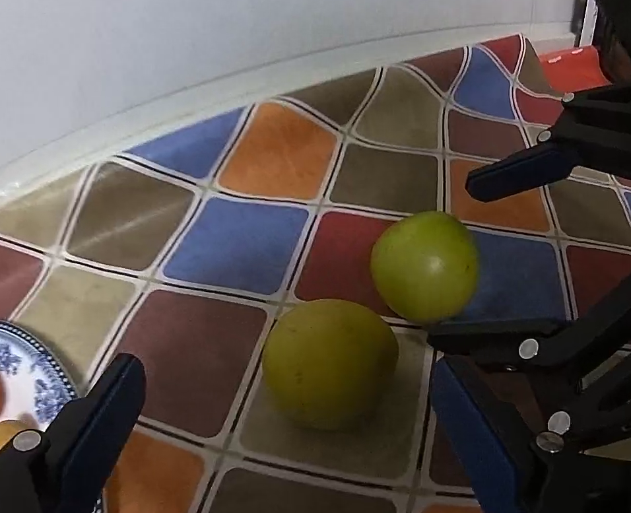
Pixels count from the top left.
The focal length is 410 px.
From the white tiled backsplash located at (193, 19) to the green apple located at (425, 266) it is 203 mm.
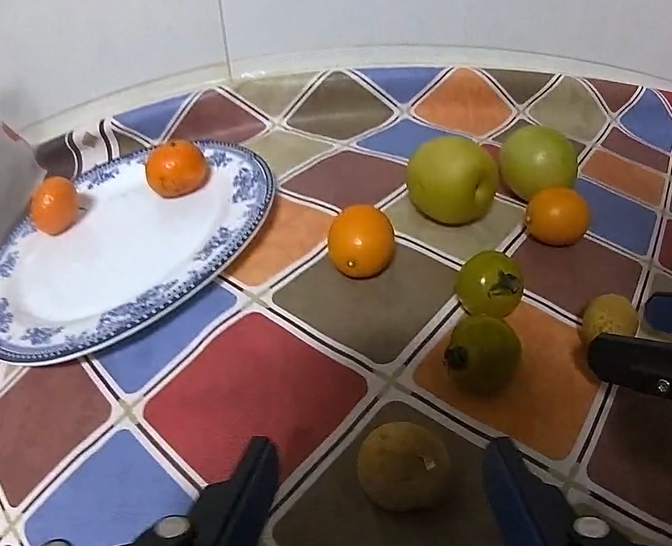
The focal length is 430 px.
From the blue-rimmed plate located at (129, 261) to point (96, 429) it is 108 mm.
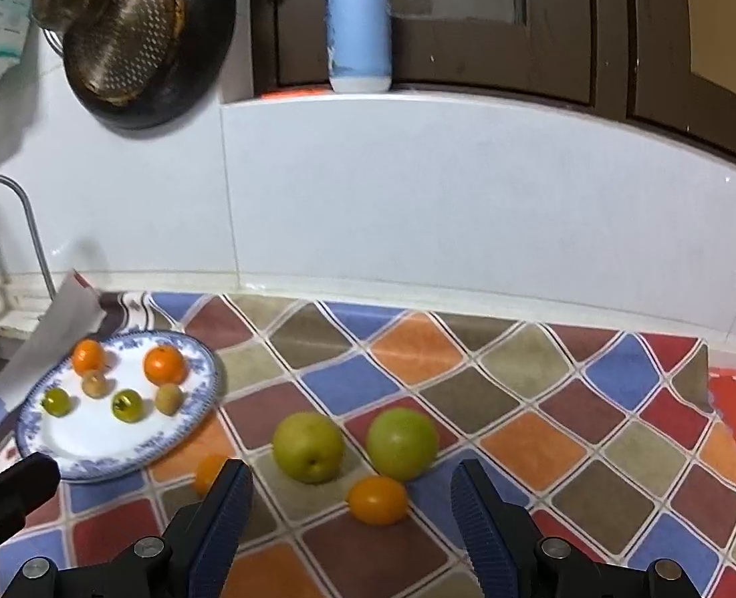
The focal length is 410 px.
From point (91, 480) to the blue-rimmed white plate located at (199, 364) it is 160 mm.
